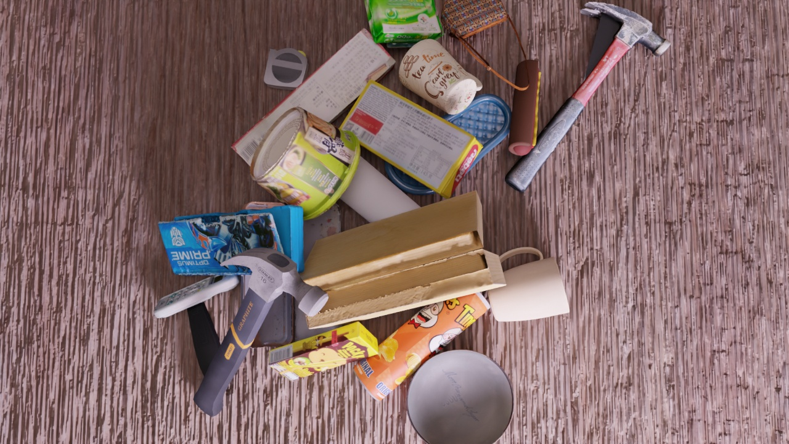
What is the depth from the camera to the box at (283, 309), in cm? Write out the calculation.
Edge pixels: (263, 205), (254, 347)
Real size across the line of sight ~ 21.3 cm
Apparent size = sqrt((263 - 254)**2 + (347 - 205)**2) = 142 px
Focal length ~ 570 px
Distance from the camera = focal length * real size / apparent size = 570 * 21.3 / 142 = 85.5 cm
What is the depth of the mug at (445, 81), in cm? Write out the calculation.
Edge pixels: (408, 50), (468, 105)
Real size across the line of sight ~ 12.3 cm
Apparent size = sqrt((468 - 408)**2 + (105 - 50)**2) = 81 px
Distance from the camera = focal length * real size / apparent size = 570 * 12.3 / 81 = 86.6 cm
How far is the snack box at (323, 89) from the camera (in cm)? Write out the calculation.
Edge pixels: (246, 164), (380, 44)
Real size across the line of sight ~ 27.6 cm
Apparent size = sqrt((380 - 246)**2 + (164 - 44)**2) = 180 px
Distance from the camera = focal length * real size / apparent size = 570 * 27.6 / 180 = 87.4 cm
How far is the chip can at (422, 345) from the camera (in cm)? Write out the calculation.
Edge pixels: (365, 388), (479, 292)
Real size across the line of sight ~ 21.7 cm
Apparent size = sqrt((479 - 365)**2 + (388 - 292)**2) = 149 px
Distance from the camera = focal length * real size / apparent size = 570 * 21.7 / 149 = 83.0 cm
